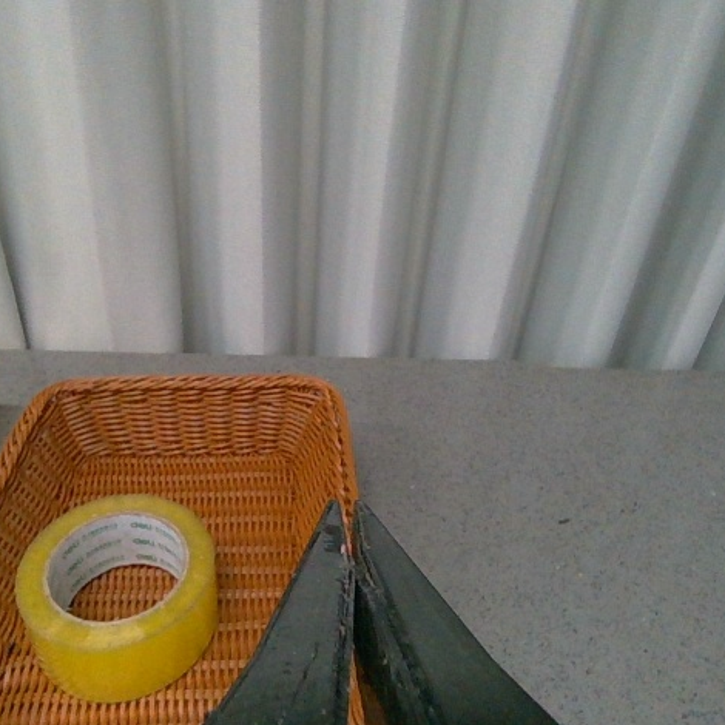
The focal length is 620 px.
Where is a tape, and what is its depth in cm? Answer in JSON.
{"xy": [122, 659], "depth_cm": 31.2}
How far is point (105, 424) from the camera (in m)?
0.50
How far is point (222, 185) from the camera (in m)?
0.59
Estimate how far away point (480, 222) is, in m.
0.61
